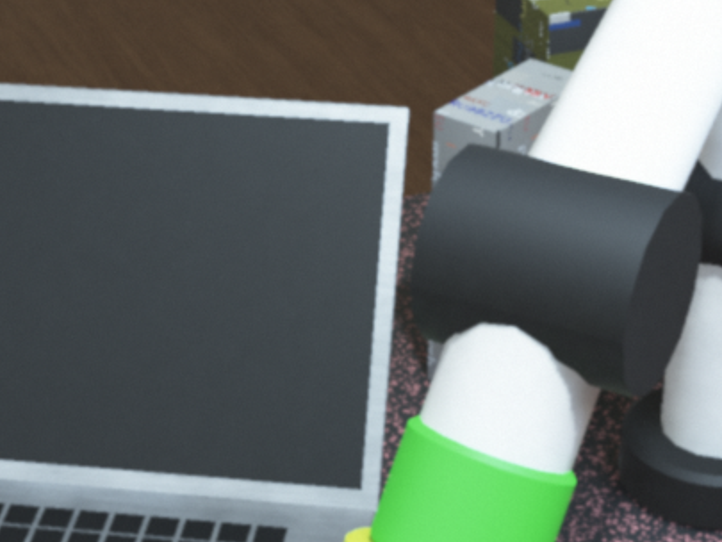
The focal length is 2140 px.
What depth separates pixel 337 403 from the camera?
113.6cm

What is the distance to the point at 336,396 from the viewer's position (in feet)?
3.727

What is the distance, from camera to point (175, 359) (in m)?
1.147

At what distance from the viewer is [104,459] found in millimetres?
1146

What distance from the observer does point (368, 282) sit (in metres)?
1.140

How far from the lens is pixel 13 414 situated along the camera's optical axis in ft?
3.784

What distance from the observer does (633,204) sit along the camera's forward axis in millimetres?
757

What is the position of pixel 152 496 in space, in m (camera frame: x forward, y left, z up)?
(1.138, 0.111, -0.120)

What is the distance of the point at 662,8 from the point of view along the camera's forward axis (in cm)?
85.7

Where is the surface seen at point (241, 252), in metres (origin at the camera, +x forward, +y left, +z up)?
(1.148, 0.064, 0.010)

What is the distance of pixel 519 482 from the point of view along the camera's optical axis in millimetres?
770
